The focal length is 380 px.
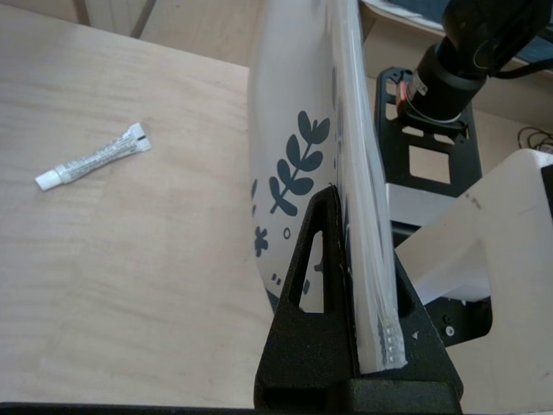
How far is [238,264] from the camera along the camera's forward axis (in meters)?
0.259

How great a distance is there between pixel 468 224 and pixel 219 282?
174mm

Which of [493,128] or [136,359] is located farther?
[493,128]

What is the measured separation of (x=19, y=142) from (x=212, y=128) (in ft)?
0.430

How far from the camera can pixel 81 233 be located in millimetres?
248

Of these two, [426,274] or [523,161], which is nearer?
[523,161]

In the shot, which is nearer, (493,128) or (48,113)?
(48,113)

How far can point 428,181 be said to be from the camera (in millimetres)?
470

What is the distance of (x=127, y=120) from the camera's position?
0.962 feet

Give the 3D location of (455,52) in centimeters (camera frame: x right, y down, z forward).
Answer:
(21.1, -18.2, 42.3)

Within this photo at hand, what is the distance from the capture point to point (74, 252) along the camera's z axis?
242 millimetres

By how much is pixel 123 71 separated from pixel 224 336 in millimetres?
225

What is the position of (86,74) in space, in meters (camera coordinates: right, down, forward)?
(-0.147, -0.104, 0.303)

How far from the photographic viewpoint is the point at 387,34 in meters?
1.292

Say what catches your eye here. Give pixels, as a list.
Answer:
- bag (294, 114)

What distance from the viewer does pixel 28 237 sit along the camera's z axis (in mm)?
241

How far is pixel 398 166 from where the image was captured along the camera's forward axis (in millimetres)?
473

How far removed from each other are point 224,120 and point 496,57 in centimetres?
31.0
